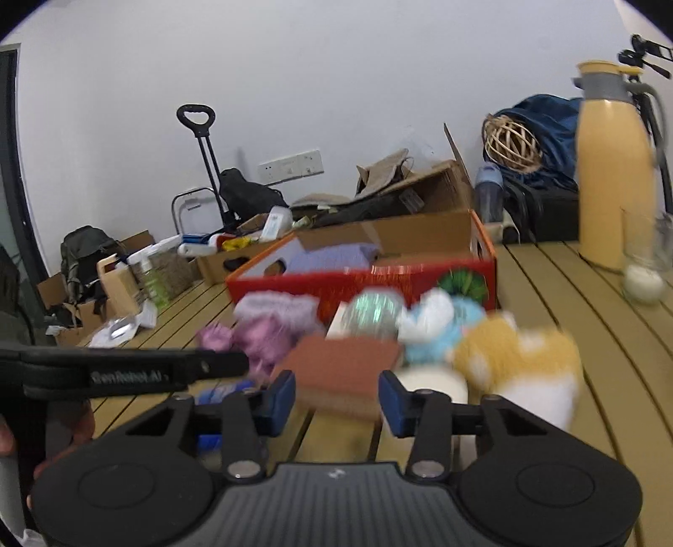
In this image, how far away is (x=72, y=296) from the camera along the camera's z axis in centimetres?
105.7

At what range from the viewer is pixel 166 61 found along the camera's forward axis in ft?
3.057

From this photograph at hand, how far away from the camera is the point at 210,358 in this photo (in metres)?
0.144

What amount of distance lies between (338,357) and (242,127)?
3.759ft

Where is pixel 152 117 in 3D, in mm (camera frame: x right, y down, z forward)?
(-869, -874, 1080)

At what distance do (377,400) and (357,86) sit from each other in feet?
3.487

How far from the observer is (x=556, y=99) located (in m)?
0.591

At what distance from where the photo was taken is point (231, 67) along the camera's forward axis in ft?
3.039

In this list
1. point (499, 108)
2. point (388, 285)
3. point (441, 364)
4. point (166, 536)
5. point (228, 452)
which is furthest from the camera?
point (499, 108)

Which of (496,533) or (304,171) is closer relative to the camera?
(496,533)

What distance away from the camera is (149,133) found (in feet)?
3.684

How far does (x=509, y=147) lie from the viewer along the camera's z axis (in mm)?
725

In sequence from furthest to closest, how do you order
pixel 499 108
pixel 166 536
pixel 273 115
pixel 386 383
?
pixel 273 115 → pixel 499 108 → pixel 386 383 → pixel 166 536

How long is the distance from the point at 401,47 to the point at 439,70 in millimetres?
155

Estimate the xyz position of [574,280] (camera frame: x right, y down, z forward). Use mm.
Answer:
(318, -33, 331)

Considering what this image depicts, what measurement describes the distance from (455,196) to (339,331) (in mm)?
489

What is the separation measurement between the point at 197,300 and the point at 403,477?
60.1 cm

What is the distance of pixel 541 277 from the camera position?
1.182 feet

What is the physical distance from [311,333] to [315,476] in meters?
0.269

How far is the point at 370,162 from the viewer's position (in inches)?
39.82

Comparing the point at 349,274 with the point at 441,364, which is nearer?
the point at 441,364

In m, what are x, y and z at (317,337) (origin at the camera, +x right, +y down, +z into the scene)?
(-0.019, 0.031, 0.294)

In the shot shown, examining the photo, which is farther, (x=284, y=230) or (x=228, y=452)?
(x=284, y=230)
